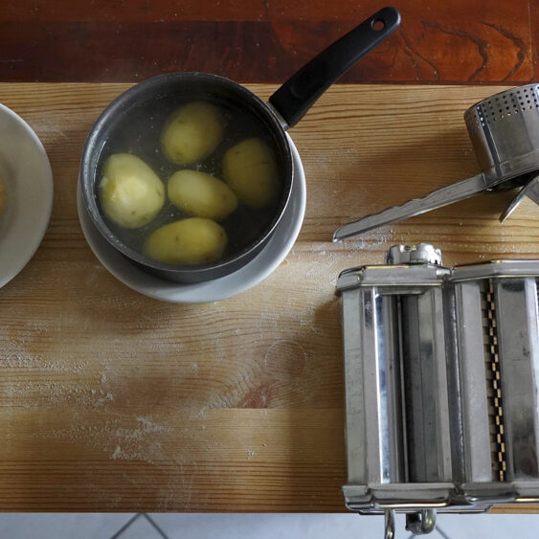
<question>For this image, determine the depth of the boiled potato located at 187,242.</question>
<answer>roughly 87.4 centimeters</answer>
<question>Estimate how far from the lens the black pan handle located at 331,65 is.</question>
<answer>roughly 87.0 centimeters</answer>
<question>So how far away from us is the saucepan located at 237,127 in this picture?</question>
<answer>roughly 89.9 centimeters</answer>
